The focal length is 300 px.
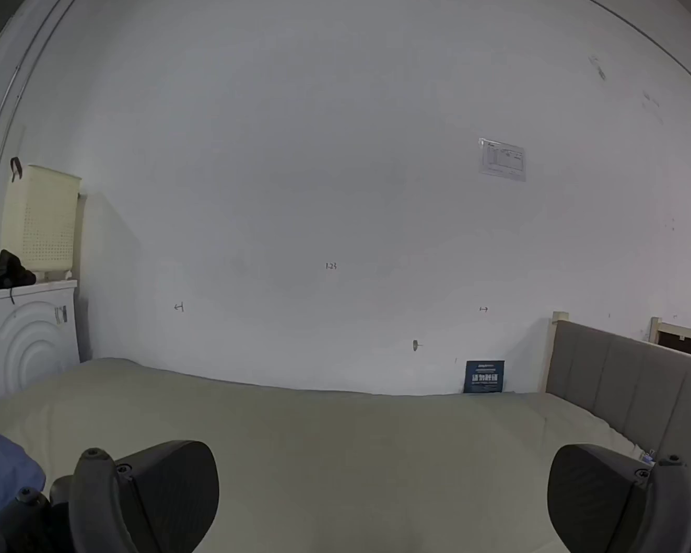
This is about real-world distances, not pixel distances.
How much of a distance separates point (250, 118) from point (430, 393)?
1.358 meters

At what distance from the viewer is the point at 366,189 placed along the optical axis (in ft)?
3.614

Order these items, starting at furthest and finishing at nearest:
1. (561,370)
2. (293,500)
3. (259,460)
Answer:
(561,370), (259,460), (293,500)

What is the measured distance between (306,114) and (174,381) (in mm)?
1177

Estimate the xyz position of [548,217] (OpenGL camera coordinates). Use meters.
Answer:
(0.864, 0.274, -1.067)

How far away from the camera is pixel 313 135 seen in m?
1.109

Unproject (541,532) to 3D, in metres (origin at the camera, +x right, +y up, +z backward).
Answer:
(0.332, -0.455, -0.308)

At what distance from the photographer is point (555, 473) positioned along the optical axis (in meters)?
0.066

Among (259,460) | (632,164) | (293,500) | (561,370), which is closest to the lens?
(293,500)

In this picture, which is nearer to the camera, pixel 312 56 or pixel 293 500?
pixel 293 500

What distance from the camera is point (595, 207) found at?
41.33 inches

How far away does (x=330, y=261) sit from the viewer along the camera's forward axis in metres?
1.110

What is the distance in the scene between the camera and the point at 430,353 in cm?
109.6

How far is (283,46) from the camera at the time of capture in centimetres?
111.3

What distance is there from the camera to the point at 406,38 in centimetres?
108.3

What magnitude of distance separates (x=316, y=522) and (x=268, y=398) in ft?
1.939

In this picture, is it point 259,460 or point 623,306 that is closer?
point 259,460

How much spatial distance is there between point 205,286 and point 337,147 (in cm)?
76.0

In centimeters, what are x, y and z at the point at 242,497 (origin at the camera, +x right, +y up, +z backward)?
(-21.8, -41.9, -45.1)

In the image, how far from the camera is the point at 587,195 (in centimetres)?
105.2

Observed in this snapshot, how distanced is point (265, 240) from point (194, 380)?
0.621 metres

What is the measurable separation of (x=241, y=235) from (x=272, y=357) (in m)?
0.486

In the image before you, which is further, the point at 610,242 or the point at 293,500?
the point at 610,242
